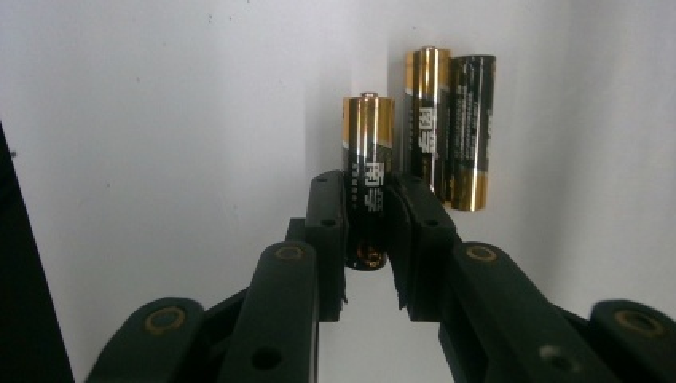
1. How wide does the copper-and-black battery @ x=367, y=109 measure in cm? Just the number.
1.1
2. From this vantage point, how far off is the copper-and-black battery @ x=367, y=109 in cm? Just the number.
8.4
